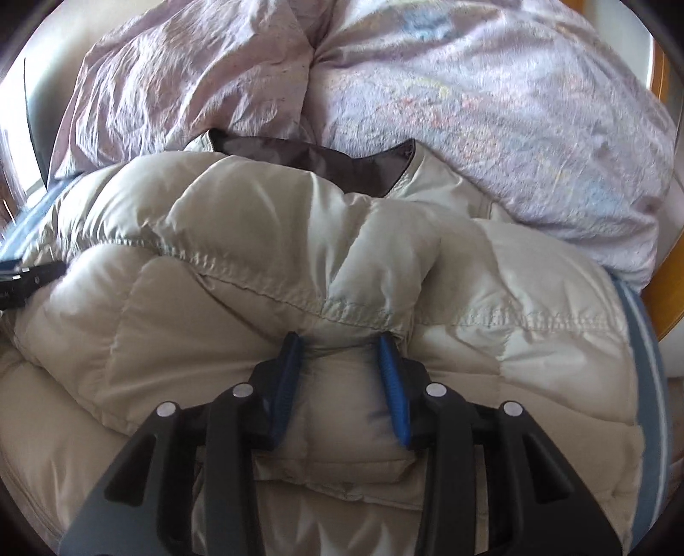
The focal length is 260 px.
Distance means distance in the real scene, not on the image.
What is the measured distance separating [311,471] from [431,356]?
0.242ft

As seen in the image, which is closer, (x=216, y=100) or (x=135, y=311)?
(x=135, y=311)

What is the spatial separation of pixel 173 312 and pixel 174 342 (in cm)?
1.3

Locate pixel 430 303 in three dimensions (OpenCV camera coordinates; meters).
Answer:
(0.044, 0.012, 0.123)

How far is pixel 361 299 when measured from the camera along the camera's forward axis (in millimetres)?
105

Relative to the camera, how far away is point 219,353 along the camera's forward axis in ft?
0.320

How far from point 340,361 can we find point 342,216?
2.47 inches

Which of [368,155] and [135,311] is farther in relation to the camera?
[368,155]

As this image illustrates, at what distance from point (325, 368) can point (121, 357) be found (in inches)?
3.40

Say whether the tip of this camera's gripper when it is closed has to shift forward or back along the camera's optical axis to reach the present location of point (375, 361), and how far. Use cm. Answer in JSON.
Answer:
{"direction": "back", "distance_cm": 1.9}

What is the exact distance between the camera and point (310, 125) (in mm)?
235

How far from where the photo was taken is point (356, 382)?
0.331ft

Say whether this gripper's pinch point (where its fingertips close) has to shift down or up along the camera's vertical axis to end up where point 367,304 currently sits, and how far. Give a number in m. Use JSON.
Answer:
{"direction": "up", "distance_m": 0.026}

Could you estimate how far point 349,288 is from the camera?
0.104 metres

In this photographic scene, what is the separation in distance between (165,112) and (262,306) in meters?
0.281

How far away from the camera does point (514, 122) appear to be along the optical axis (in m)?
0.165

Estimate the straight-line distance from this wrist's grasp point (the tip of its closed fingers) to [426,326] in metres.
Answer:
0.043

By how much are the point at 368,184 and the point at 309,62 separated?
0.177 metres

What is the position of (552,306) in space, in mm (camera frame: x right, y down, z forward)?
(112, 14, 105)

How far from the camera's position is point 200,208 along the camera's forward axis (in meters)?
0.101

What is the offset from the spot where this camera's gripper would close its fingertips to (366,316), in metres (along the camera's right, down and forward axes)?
(0.009, -0.021, -0.022)

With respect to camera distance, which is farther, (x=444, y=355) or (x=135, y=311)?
(x=444, y=355)

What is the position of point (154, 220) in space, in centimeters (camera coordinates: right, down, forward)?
(-8.7, -2.7, 9.8)

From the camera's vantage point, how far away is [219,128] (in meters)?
0.218

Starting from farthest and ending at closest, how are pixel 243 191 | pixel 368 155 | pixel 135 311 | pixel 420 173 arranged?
pixel 368 155 → pixel 420 173 → pixel 243 191 → pixel 135 311

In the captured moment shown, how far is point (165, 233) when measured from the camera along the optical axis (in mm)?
98

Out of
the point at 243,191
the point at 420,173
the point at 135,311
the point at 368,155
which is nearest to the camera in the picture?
the point at 135,311
